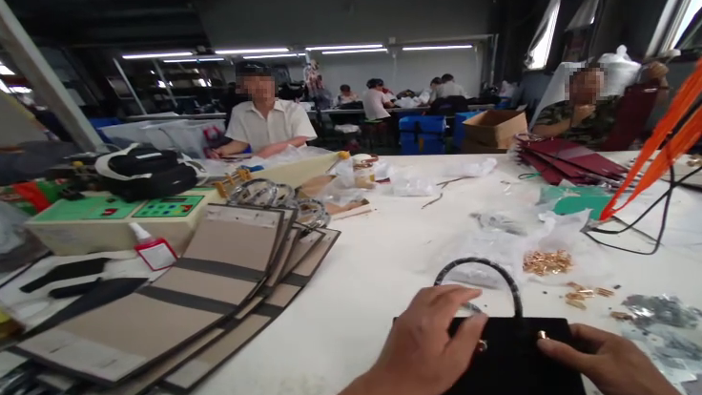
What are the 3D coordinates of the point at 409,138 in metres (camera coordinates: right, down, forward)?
(0.747, -0.961, 3.703)

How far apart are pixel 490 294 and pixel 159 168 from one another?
2.944 ft

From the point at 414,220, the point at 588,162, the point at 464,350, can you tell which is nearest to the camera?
the point at 464,350

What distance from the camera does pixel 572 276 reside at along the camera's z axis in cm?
53.7

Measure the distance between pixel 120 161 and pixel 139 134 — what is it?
5.18 meters

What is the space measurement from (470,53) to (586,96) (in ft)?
16.53

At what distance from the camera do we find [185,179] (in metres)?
0.92

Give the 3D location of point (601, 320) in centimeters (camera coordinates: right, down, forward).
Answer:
(42.7, 27.9, 43.0)

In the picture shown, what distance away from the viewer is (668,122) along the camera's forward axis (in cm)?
42.7

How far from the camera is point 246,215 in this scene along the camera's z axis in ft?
2.32

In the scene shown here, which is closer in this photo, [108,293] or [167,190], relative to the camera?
[108,293]

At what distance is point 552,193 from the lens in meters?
0.79

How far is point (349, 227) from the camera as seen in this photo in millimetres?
874

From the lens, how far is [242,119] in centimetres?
218.7

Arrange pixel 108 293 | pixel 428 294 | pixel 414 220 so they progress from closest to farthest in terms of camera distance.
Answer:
pixel 428 294 → pixel 108 293 → pixel 414 220

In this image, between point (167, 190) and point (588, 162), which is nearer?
point (167, 190)

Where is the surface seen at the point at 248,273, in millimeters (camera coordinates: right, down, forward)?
(-201, 210, 648)

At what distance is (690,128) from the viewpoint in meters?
0.40

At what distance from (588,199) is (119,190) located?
4.052 ft

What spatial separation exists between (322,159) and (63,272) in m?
0.69

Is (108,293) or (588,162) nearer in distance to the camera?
(108,293)

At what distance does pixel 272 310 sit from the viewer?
58.8cm

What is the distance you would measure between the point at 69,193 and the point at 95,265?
0.30m
